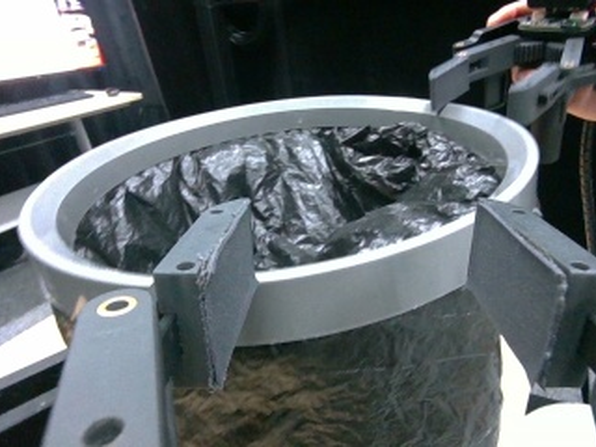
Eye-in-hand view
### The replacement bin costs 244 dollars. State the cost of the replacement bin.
The replacement bin costs 244 dollars.

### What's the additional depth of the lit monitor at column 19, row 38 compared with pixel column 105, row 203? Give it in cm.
Roughly 155.2 cm farther from the camera.

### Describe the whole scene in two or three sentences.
A round bin with a grey rim and a black plastic liner fills the middle of the view, with the dark jaws of a gripper in front of it. Another gripper reaches in at the upper right, with part of a hand beside it. Behind, there is a bright screen on a white desk at the left and a dark backdrop.

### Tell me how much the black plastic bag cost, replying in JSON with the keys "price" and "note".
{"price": null, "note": "The photo can't show what the bag cost."}

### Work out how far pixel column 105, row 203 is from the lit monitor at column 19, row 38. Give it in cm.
My estimate is 203.1 cm.

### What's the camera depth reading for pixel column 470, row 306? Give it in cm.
I'd say 14.7 cm.

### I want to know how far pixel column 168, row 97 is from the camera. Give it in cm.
160.0 cm or so.

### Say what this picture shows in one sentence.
The picture shows a gripper's open jaws at the edge of a round, grey-rimmed bin lined with black plastic, with a second gripper at the upper right.

